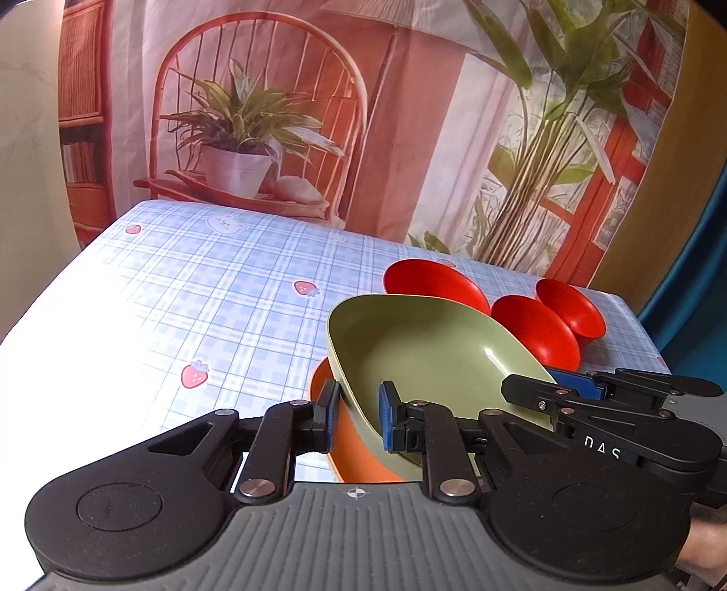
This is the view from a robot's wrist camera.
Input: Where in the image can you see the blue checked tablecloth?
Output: (182, 296)
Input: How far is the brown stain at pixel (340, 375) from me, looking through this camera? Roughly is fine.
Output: I can't spot any brown stain.
